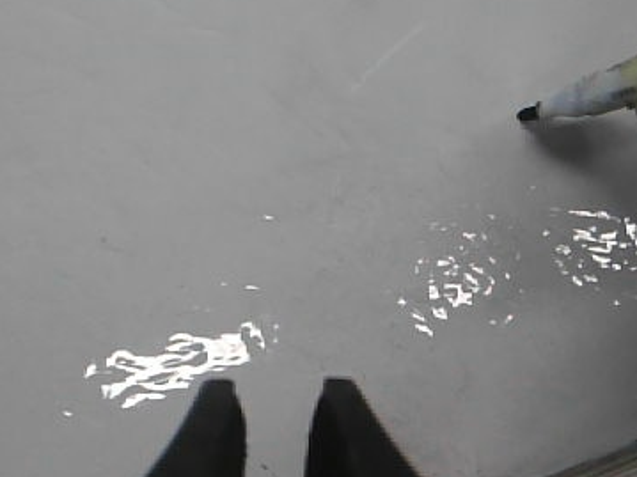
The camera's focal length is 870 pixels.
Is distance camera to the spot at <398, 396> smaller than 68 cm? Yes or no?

yes

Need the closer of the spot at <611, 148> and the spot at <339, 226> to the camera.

The nearer one is the spot at <339, 226>.

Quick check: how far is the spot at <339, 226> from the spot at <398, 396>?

~6.2 cm

